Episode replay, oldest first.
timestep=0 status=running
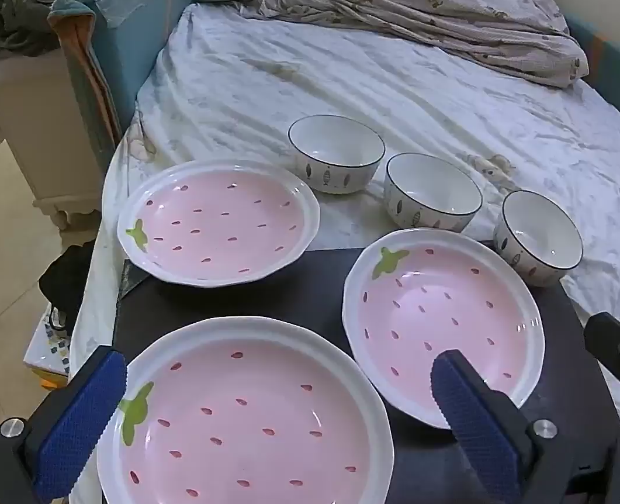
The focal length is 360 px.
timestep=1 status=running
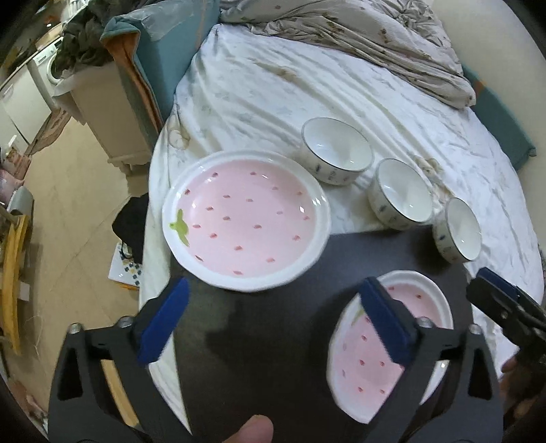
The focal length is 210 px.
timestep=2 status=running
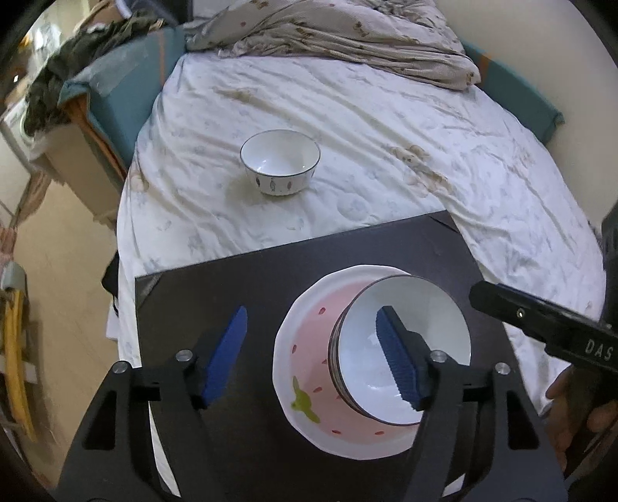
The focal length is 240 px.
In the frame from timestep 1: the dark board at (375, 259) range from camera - 26.2 centimeters
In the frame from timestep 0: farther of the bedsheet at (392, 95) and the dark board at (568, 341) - the bedsheet
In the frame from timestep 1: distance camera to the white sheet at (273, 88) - 38.3 centimeters
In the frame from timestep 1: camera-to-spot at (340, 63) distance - 54.8 centimeters
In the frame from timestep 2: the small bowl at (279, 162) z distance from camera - 36.8 centimeters
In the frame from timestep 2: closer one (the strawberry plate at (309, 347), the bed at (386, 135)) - the strawberry plate
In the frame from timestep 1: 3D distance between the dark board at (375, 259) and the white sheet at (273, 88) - 37.9 centimeters
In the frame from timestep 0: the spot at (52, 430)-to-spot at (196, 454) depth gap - 15.6 centimeters
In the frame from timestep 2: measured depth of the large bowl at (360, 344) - 14.7 centimeters
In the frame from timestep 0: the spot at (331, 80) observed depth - 58.9 centimeters
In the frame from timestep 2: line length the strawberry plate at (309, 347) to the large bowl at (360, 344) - 8.3 centimeters
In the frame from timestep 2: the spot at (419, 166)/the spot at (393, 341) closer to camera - the spot at (393, 341)
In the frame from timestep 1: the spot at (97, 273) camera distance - 59.4 centimeters
